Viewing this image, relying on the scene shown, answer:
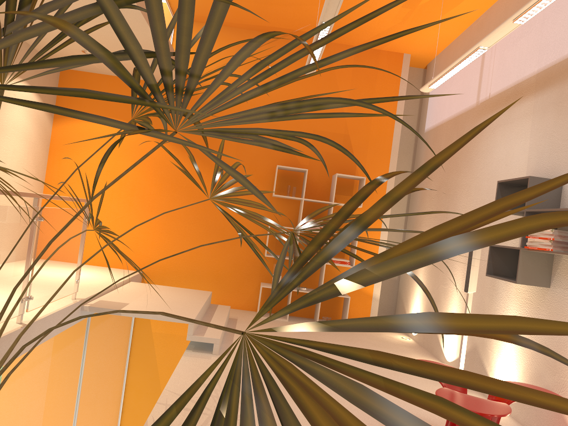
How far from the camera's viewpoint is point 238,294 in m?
6.77

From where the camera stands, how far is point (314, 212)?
5.98 ft

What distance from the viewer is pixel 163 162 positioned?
6735mm

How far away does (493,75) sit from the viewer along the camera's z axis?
4968mm

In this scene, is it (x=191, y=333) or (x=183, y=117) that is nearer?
(x=191, y=333)

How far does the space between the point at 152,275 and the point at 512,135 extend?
15.6 ft

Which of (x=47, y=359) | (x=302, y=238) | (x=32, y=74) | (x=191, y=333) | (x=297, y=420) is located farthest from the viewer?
(x=32, y=74)

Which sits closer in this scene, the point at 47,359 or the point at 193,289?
the point at 47,359

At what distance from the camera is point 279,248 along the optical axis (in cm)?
680

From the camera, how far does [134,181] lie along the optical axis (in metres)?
6.71

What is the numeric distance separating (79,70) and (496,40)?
5.36 m

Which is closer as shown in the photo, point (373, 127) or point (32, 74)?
point (32, 74)

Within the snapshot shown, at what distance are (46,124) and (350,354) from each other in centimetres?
677

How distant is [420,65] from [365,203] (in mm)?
2291

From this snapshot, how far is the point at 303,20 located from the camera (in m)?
6.27

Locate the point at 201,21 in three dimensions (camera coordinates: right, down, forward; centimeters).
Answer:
(-114, -262, 673)

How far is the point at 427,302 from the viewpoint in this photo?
5.95m

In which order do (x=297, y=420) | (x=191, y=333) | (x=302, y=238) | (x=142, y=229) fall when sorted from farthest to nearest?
(x=142, y=229), (x=191, y=333), (x=302, y=238), (x=297, y=420)

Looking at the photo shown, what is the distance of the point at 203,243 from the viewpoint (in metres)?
6.75

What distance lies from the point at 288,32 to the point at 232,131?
19.6 feet

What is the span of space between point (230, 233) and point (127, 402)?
2672mm

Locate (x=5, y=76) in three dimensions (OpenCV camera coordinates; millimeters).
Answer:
(-573, -281, 1011)

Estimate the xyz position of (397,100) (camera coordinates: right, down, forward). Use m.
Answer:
(0.27, -0.26, 1.15)
